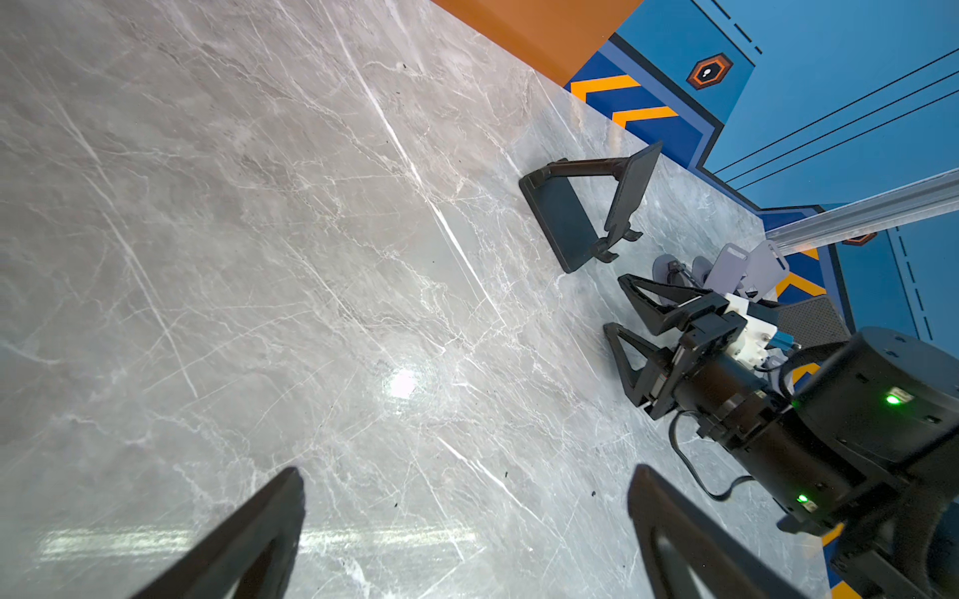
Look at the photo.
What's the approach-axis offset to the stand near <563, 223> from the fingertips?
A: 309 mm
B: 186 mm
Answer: A: 309 mm
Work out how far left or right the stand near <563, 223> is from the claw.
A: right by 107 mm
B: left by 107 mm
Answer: A: right by 107 mm
